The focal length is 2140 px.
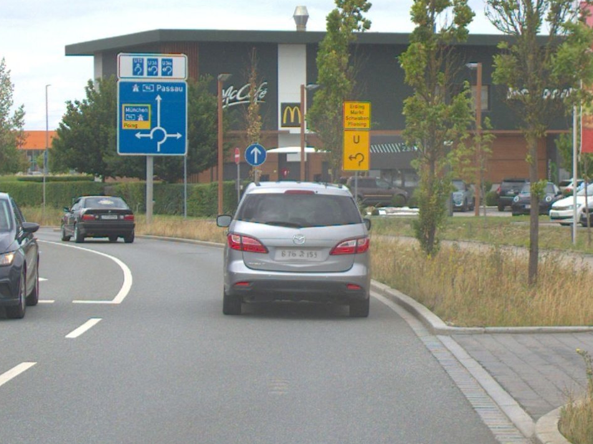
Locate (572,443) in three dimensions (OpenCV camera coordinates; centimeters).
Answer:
(158, 127, 1232)

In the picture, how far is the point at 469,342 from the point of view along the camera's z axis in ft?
69.7

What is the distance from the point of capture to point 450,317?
2425 cm

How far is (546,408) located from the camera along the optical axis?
15080 millimetres

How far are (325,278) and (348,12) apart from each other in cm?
2477

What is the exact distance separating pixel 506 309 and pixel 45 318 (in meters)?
5.23

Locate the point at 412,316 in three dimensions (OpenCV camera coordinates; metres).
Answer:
(1.41, 1.14, 26.12)

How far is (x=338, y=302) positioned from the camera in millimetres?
24949

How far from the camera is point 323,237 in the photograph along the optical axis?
2420cm

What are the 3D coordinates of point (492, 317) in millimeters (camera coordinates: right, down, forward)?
(2244, 1088, 24574)

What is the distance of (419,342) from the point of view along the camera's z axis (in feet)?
70.7

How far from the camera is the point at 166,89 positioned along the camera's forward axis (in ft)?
245

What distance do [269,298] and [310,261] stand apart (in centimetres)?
64

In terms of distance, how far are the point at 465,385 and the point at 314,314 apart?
9.06 m

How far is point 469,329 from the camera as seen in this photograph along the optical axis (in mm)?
22123

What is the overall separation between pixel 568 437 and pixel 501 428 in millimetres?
1358

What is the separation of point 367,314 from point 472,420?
9860mm

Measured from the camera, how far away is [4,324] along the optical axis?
23.0 m
